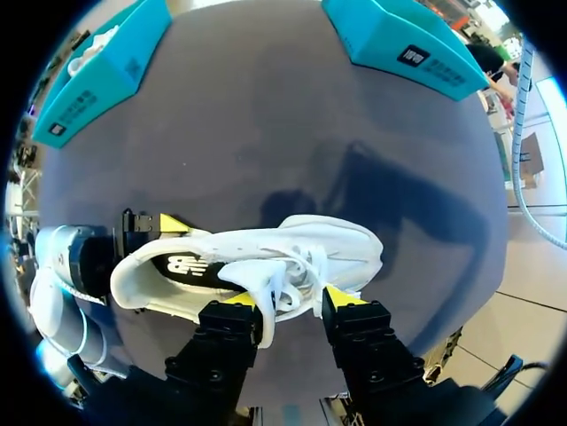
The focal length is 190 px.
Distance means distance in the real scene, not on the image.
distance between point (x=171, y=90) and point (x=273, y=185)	25 cm.
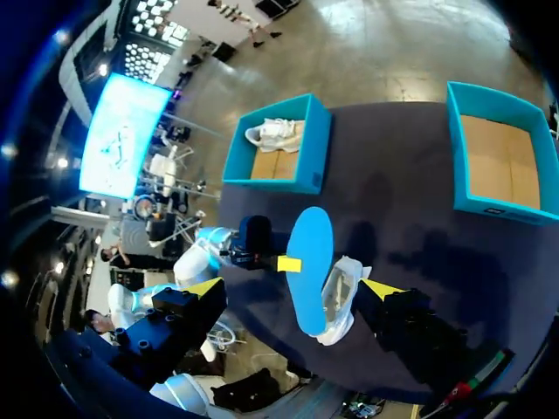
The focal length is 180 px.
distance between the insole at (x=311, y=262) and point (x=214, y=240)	26 cm.
